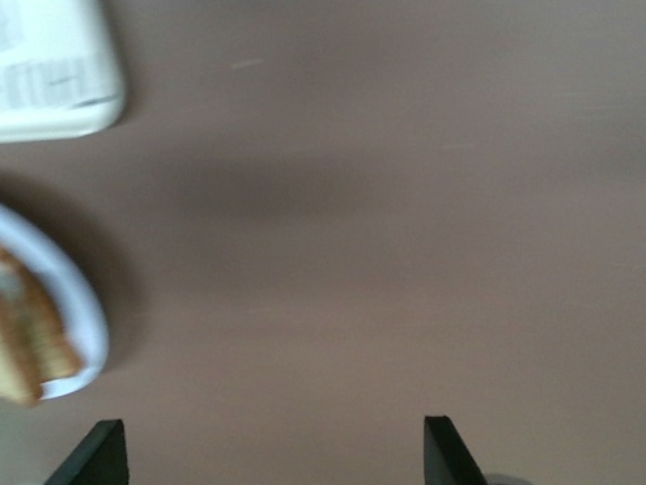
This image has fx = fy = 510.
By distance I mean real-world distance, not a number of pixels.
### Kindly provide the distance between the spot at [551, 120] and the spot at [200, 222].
232 millimeters

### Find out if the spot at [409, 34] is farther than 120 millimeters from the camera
yes

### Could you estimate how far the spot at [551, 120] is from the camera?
279 millimeters

